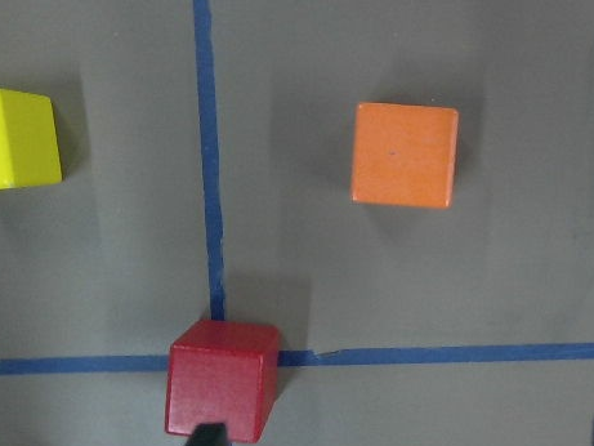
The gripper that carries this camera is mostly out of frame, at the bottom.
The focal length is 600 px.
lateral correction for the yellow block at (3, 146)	left
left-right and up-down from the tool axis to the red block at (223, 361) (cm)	8.2 left; 3.1 down
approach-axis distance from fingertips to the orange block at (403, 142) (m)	0.139
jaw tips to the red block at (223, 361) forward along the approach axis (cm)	14.1
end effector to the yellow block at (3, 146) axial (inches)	5.6
